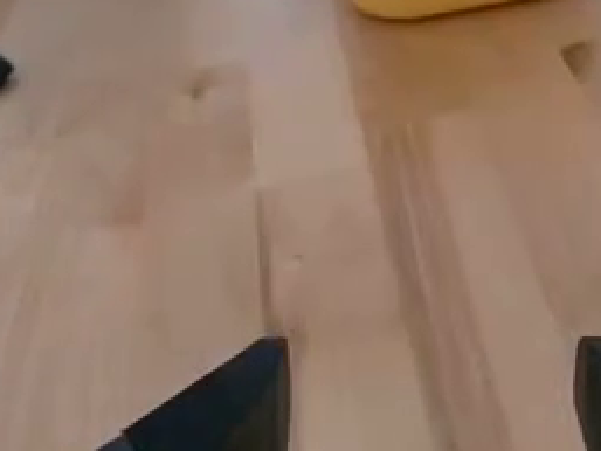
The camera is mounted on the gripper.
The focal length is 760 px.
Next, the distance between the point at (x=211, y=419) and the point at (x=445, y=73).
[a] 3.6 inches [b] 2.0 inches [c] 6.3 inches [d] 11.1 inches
d
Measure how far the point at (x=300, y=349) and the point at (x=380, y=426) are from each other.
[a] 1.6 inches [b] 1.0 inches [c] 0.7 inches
a
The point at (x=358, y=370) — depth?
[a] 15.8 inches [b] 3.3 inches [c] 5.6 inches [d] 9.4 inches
d
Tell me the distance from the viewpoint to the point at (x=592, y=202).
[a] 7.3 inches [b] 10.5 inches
b
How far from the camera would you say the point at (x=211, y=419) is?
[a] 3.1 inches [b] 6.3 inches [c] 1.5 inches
a
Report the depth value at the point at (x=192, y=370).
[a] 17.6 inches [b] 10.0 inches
b
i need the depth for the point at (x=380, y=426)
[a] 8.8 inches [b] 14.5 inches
a
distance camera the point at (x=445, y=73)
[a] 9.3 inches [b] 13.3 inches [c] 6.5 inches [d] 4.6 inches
b
